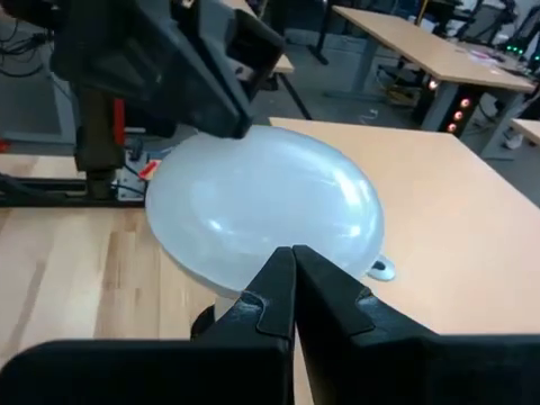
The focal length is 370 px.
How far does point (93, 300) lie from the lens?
1.878ft

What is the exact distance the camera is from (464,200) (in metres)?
1.007

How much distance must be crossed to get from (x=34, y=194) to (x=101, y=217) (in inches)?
5.10

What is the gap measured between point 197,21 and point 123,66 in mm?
41

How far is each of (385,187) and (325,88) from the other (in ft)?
9.249

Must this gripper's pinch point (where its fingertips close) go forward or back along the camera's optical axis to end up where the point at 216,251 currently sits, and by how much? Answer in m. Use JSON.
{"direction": "forward", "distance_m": 0.021}

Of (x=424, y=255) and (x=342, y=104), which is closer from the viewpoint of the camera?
(x=424, y=255)

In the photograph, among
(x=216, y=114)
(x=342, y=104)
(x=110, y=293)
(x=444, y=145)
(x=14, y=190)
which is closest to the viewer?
(x=216, y=114)

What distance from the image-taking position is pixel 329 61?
422.6 cm

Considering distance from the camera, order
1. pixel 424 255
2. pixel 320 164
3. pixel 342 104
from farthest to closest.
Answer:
1. pixel 342 104
2. pixel 424 255
3. pixel 320 164

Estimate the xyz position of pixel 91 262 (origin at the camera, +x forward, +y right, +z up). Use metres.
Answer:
(0.628, -0.307, -0.104)

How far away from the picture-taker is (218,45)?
0.153 metres

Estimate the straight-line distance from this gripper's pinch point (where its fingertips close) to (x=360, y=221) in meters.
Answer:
0.042

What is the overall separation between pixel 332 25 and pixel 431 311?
12.922 ft

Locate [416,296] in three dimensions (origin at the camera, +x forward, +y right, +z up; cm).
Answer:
(70.3, 28.1, -18.0)

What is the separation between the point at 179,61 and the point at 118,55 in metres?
0.025

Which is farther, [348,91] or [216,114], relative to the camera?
[348,91]

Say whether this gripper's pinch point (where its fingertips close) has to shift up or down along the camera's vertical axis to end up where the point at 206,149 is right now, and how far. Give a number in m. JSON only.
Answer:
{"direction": "up", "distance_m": 0.040}

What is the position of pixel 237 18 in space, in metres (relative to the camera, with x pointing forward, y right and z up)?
(0.180, -0.016, 0.091)

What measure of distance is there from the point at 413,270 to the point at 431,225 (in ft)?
0.600

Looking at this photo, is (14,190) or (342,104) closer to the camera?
(14,190)

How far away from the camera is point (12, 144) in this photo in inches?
79.44

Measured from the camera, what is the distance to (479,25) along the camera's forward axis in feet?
11.552

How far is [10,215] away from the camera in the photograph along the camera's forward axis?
2.207 ft

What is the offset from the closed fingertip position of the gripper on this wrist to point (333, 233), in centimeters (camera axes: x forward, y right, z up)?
(2.8, 1.4, 0.7)

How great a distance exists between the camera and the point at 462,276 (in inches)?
30.17

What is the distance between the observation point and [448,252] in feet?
2.687
